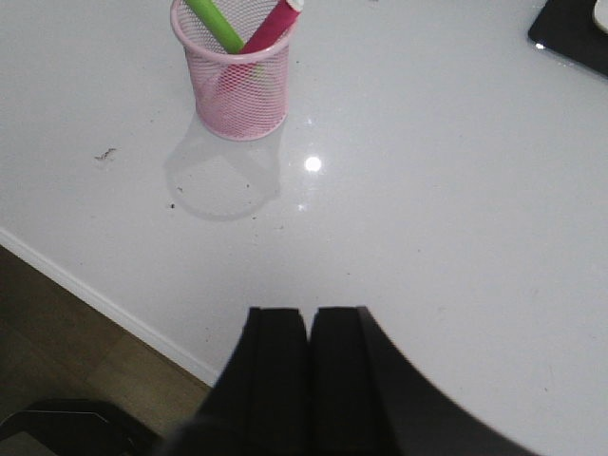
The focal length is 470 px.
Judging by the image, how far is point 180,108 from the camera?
0.414 meters

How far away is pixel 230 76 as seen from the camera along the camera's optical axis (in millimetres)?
332

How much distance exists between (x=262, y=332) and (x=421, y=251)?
0.281 meters

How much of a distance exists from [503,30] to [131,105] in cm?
37.3

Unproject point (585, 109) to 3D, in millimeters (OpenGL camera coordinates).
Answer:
(266, 100, -441)

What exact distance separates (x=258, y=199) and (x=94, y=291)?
13.8 cm

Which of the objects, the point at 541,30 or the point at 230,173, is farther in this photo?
the point at 541,30

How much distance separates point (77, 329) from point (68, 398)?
0.142 m

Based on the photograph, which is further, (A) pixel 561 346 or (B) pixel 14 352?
(B) pixel 14 352

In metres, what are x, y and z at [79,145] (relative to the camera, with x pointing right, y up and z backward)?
(-0.184, 0.059, -0.391)

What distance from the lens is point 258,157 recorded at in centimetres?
39.7

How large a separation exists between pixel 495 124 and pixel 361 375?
390mm

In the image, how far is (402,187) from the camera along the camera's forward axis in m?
0.393

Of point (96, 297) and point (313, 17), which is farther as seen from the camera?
point (313, 17)

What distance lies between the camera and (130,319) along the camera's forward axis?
13.02 inches

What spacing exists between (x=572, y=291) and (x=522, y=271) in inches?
1.54

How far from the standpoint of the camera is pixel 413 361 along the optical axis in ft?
1.081

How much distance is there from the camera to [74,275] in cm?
34.2

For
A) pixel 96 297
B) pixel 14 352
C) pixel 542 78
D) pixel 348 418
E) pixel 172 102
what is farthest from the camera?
pixel 14 352

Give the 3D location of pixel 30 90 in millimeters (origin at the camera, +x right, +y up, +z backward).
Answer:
(-236, 111, -413)

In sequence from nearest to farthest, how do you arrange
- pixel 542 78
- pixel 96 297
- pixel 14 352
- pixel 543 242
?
pixel 96 297 → pixel 543 242 → pixel 542 78 → pixel 14 352

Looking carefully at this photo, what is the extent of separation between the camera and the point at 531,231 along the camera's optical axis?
381 mm

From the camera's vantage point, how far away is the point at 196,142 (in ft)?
1.311
